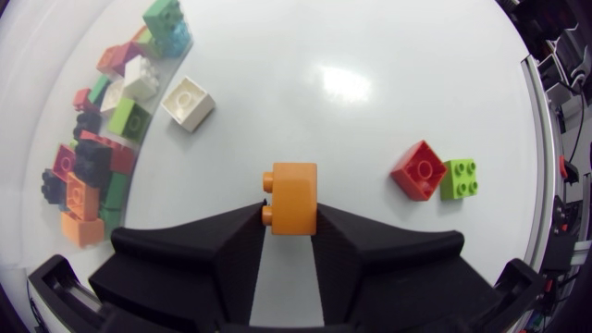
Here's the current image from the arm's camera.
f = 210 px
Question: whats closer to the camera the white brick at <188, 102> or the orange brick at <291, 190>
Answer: the orange brick

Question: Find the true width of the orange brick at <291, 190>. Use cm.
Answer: about 2.1 cm

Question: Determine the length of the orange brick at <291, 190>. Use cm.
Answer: about 3.3 cm

